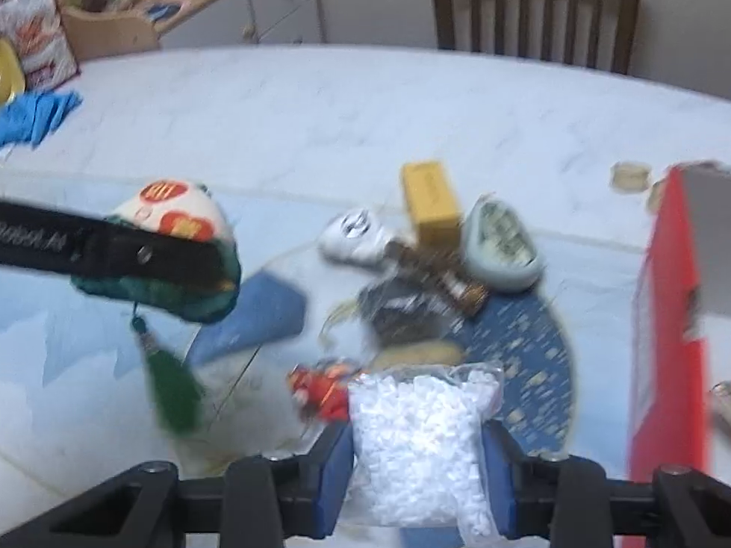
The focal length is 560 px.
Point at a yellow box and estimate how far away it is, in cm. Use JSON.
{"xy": [432, 205], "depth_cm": 38.5}
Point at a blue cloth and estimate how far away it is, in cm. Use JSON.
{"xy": [34, 115], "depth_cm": 59.9}
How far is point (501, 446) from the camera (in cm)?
11.8
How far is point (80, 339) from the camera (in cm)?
36.6
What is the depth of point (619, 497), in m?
0.088
